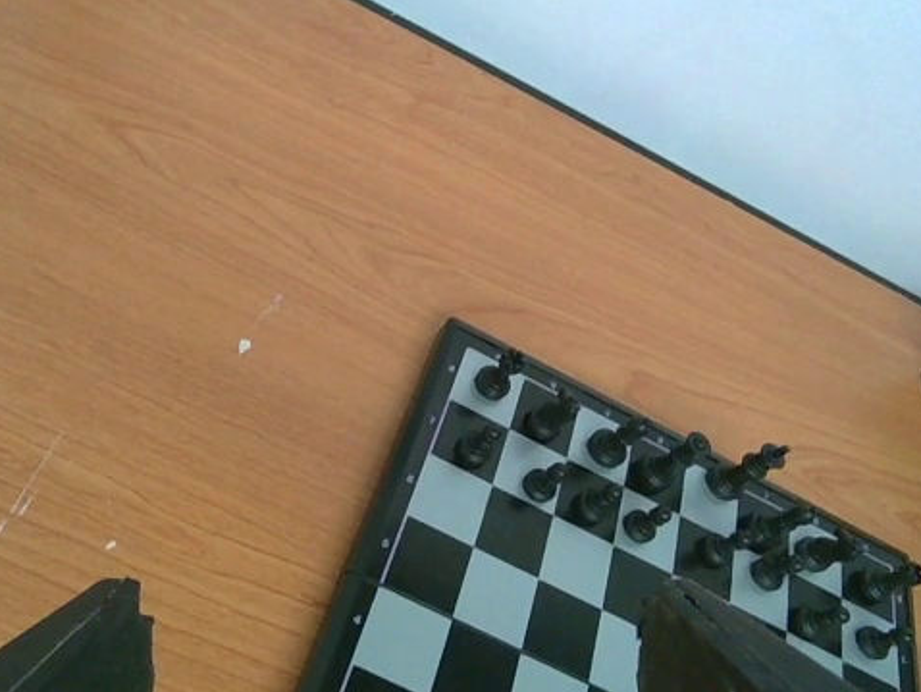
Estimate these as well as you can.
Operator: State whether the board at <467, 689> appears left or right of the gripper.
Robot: Looks like right.
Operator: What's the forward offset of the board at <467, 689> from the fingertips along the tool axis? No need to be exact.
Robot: 0.14 m forward.
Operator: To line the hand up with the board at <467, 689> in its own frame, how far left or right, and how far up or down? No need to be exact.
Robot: It's 0.03 m right and 0.17 m down.
